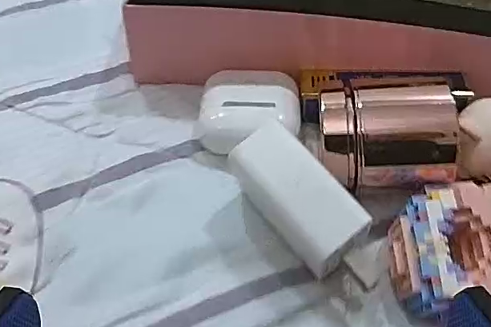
How long is it, the white charger at pixel (x=283, y=181)? Answer in a sentence.
I'd guess 50 mm.
50 mm of clearance, enough for the white charger at pixel (x=283, y=181)?
Yes.
At what distance from the camera does the white charger at pixel (x=283, y=181) appear? Answer in a sentence.
The white charger at pixel (x=283, y=181) sits about 159 mm away.
